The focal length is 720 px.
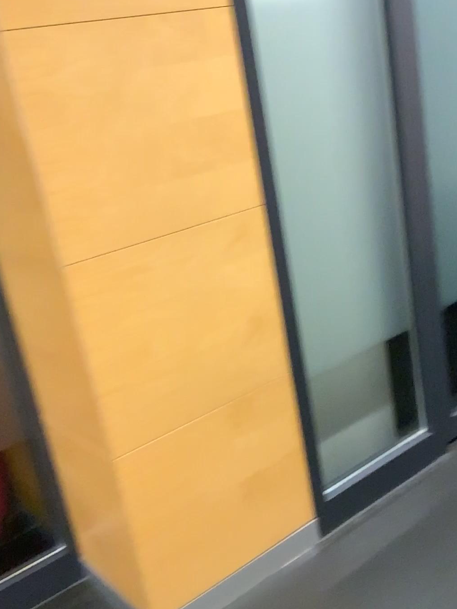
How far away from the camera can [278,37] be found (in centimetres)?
207

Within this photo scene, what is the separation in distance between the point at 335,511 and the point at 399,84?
4.47 feet

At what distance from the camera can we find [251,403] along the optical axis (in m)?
2.03

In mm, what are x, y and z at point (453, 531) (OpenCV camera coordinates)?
(683, 691, 2180)

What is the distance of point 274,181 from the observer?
6.87 feet

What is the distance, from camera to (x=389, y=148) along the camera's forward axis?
2267mm

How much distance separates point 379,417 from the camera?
2668 millimetres

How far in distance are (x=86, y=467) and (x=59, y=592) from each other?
22.9 inches

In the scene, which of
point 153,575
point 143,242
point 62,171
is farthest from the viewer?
point 153,575

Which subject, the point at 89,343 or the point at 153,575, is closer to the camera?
the point at 89,343

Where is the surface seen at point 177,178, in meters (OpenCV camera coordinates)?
(-0.13, -0.31, 1.78)

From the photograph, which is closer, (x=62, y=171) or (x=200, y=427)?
(x=62, y=171)

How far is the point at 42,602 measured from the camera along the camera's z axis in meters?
2.22

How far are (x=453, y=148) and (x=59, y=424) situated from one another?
5.25ft

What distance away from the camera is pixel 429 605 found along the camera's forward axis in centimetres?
190

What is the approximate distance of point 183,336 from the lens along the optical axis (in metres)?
1.86

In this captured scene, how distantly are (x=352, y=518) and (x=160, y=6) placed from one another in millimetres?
1639

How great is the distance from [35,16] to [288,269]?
1.01 metres

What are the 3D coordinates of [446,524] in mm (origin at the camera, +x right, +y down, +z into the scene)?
(674, 682, 2217)

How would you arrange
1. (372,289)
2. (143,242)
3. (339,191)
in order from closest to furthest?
(143,242), (339,191), (372,289)

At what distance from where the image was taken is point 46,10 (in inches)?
59.7

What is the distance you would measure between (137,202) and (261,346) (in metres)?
0.56
